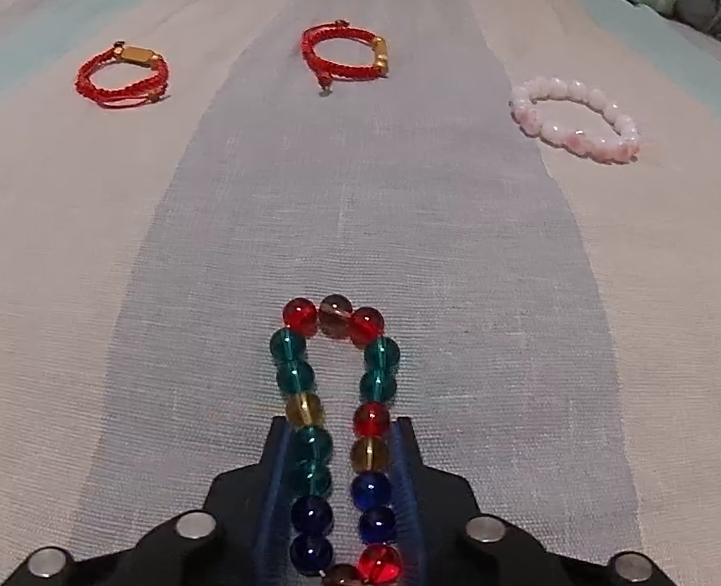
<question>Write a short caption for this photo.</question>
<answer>Gripper holding a beaded bracelet</answer>
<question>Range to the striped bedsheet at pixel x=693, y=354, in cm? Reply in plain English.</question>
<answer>The striped bedsheet at pixel x=693, y=354 appears at a camera distance of 13.6 centimetres.</answer>
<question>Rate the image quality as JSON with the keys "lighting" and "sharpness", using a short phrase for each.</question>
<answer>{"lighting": "dim, indoor-looking", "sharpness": "slightly soft"}</answer>
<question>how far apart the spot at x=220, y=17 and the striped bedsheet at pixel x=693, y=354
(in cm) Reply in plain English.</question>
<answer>Taking depth into account, the spot at x=220, y=17 and the striped bedsheet at pixel x=693, y=354 are 34.9 centimetres apart.</answer>
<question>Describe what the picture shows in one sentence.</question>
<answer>A black gripper holds a loop of multicoloured beads above a pale patterned cloth, with two red braided bracelets and a pink and white beaded one lying further back.</answer>
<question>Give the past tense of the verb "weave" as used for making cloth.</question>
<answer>Wove</answer>
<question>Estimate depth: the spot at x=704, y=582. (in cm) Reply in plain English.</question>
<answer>The distance from the camera to the spot at x=704, y=582 is 9.0 centimetres.</answer>
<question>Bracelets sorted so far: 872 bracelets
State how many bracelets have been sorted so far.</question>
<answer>872 bracelets have been sorted so far.</answer>
